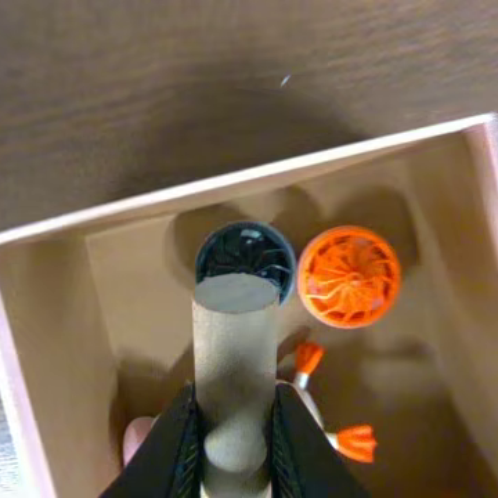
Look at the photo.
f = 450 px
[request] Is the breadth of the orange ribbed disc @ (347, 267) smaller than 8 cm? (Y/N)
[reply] Y
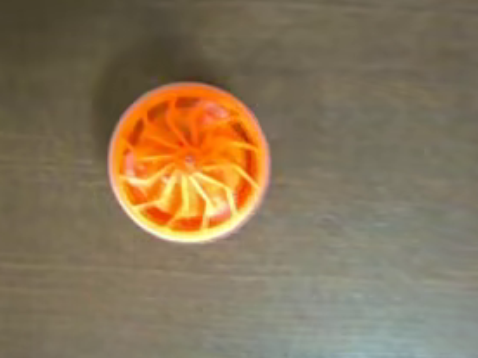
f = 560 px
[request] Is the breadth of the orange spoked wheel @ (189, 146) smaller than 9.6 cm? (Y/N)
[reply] Y
